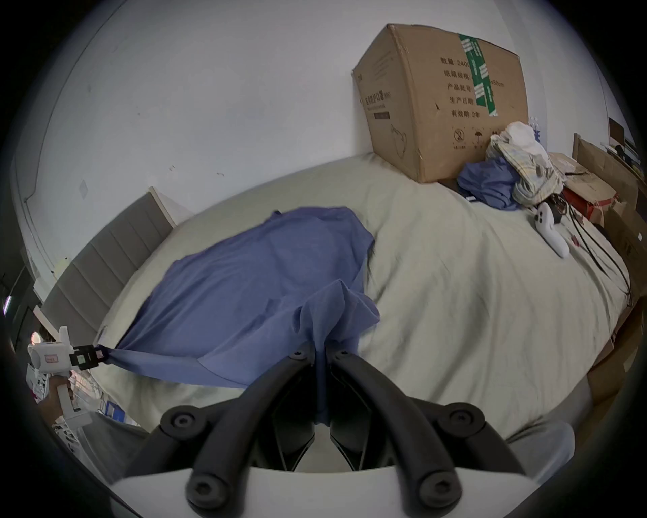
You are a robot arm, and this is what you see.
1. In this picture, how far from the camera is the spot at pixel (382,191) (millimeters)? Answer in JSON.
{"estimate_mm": 510}
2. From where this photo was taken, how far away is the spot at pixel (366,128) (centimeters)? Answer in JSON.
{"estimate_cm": 89.3}
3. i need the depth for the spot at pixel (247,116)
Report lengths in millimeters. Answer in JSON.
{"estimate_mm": 814}
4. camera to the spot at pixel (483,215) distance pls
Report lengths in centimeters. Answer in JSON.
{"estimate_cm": 31.3}
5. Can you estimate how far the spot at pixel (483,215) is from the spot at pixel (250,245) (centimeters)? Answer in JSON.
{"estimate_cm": 55.5}
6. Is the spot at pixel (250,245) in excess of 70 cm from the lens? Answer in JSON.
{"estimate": false}
